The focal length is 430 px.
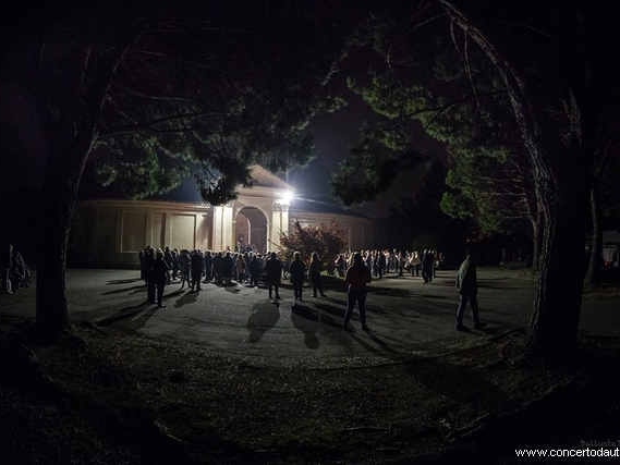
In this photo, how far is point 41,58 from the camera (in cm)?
822

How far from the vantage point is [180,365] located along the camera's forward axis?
672 centimetres

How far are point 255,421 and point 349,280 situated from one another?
5.35 m

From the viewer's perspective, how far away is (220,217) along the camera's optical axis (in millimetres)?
32988

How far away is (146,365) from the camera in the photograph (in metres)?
6.63

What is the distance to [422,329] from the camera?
992 cm

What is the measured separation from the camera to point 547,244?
241 inches

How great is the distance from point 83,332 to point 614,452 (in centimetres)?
837

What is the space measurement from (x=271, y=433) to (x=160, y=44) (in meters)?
8.15

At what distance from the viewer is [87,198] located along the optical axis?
104 feet

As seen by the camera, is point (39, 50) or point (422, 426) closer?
point (422, 426)

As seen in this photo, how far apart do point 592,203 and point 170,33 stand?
17.6 metres

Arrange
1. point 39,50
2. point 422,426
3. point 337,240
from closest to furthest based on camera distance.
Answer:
point 422,426 < point 39,50 < point 337,240

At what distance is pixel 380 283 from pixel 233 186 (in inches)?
558

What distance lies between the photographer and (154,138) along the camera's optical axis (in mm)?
12538

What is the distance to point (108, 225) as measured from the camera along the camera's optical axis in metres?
31.6

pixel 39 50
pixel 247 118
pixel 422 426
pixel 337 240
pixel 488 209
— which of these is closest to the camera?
pixel 422 426

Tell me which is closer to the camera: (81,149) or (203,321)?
(81,149)

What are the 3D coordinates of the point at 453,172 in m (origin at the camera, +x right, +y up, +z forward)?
(9.71, 4.04, 28.80)

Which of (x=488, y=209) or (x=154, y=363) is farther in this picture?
(x=488, y=209)

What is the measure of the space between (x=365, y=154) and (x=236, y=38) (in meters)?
3.68

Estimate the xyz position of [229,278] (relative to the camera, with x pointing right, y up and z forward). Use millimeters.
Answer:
(-3749, -2132, 19982)

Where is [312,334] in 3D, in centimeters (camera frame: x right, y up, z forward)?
(5, -224, 936)
